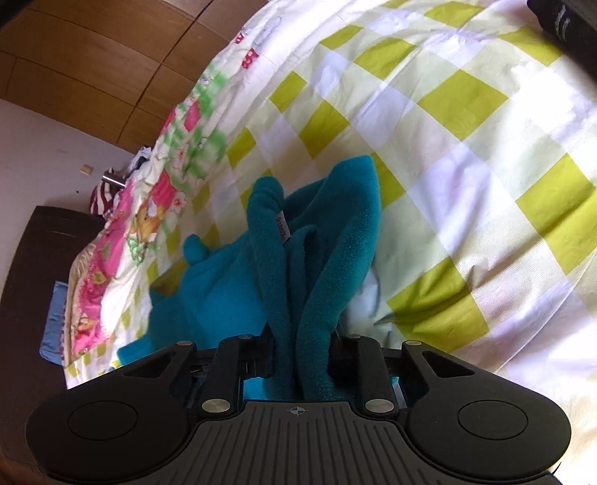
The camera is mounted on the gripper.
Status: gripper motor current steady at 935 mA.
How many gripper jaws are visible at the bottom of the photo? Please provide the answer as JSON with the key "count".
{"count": 2}
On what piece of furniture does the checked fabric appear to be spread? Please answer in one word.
Bed
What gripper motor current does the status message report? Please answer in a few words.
935 mA
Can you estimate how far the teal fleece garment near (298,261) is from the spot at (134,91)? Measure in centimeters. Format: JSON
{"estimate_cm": 231.9}
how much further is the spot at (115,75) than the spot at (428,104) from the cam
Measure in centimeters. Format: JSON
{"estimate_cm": 124.2}
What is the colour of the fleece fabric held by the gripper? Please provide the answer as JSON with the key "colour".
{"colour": "teal"}
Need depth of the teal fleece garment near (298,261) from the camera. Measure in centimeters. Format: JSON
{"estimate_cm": 14.4}
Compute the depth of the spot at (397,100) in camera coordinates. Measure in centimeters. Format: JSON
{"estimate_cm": 20.3}
